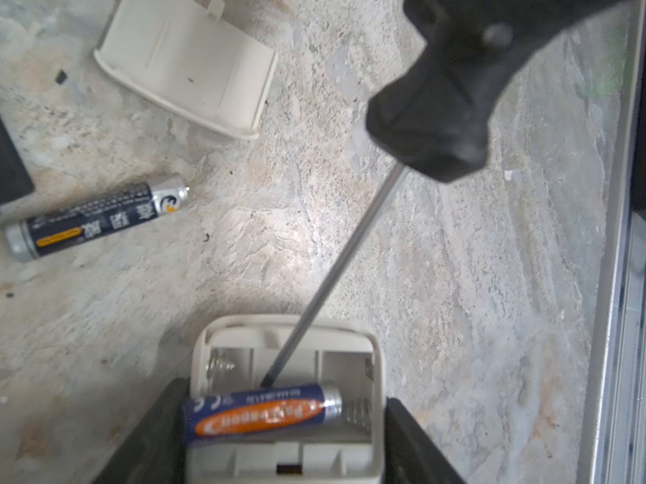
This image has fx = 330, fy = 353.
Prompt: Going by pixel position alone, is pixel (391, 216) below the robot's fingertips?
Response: No.

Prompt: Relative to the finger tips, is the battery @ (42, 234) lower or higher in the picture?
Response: The battery @ (42, 234) is higher in the picture.

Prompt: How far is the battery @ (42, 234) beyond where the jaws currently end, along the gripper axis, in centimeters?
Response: 0.7cm along the approach axis.

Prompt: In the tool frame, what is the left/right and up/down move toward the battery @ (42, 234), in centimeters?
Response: It's 5.4cm left and 4.7cm up in the gripper's frame.

